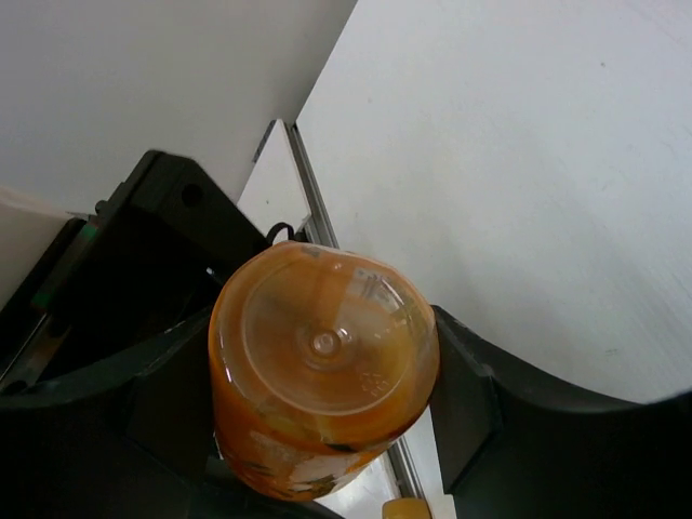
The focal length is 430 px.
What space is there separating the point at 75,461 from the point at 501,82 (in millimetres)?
344

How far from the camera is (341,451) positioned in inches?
4.32

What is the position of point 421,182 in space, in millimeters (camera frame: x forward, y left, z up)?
(387, -68, 77)

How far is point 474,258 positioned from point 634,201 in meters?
0.12

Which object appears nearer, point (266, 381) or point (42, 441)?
point (42, 441)

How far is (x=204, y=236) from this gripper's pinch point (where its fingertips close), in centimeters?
5.7

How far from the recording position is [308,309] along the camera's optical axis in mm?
137

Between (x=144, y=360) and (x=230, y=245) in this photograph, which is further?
(x=230, y=245)

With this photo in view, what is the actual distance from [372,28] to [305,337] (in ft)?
1.43

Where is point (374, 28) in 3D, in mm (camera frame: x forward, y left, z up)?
(460, -31, 260)

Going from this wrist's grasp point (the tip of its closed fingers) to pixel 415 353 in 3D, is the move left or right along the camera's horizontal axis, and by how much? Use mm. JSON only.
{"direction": "right", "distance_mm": 27}

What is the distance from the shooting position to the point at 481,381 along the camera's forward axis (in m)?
0.08

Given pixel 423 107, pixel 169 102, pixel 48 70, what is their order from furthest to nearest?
pixel 169 102 → pixel 48 70 → pixel 423 107

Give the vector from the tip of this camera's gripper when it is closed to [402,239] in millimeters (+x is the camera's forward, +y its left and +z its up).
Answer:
(256, -60, 42)

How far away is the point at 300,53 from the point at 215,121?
159mm

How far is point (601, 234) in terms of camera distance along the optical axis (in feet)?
0.83

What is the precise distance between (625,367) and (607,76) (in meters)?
0.17

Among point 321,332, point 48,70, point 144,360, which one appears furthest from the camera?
point 48,70

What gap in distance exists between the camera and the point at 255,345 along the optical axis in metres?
0.12

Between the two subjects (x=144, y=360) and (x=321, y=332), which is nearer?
(x=144, y=360)

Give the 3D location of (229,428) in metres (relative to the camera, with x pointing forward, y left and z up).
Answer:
(0.120, 0.033, -0.046)

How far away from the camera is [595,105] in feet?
0.85

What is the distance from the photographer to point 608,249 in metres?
0.25

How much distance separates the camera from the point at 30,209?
0.428 feet

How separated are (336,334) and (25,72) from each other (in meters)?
0.57

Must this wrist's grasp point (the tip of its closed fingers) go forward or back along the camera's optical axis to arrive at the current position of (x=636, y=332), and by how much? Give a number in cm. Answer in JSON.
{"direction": "forward", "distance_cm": 8.5}

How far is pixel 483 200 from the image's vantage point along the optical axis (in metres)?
0.33
